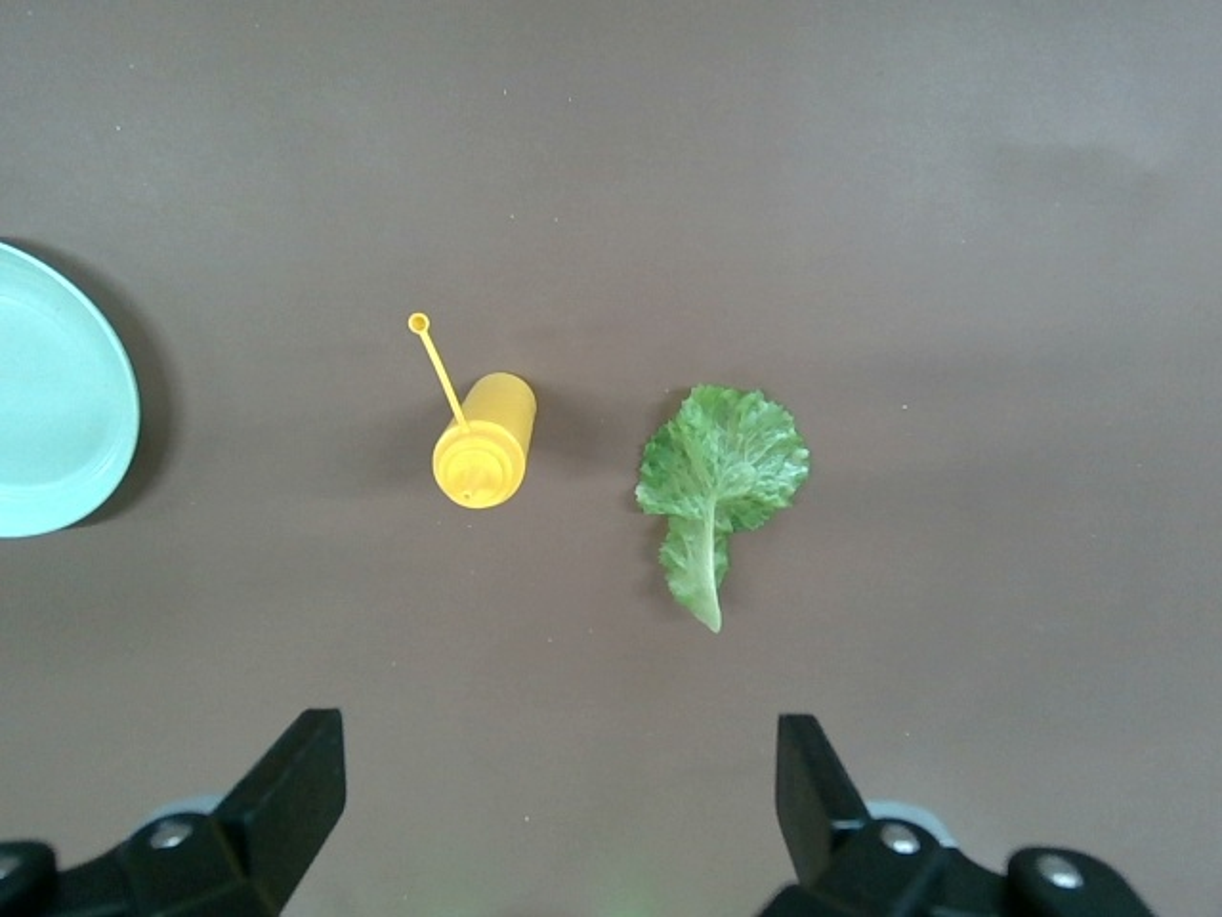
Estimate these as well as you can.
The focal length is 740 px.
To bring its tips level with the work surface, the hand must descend 36.6 cm.
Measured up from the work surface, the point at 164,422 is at 0.0 cm.
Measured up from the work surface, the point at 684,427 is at 2.1 cm.
